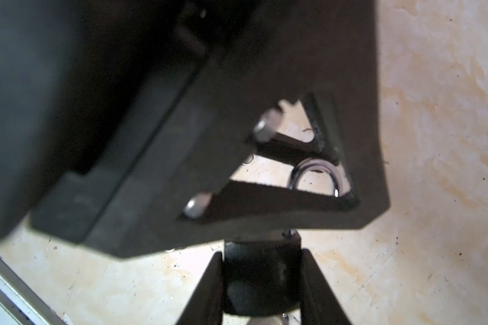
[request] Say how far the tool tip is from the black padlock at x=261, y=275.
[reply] Around 1.2 centimeters, I'd say.
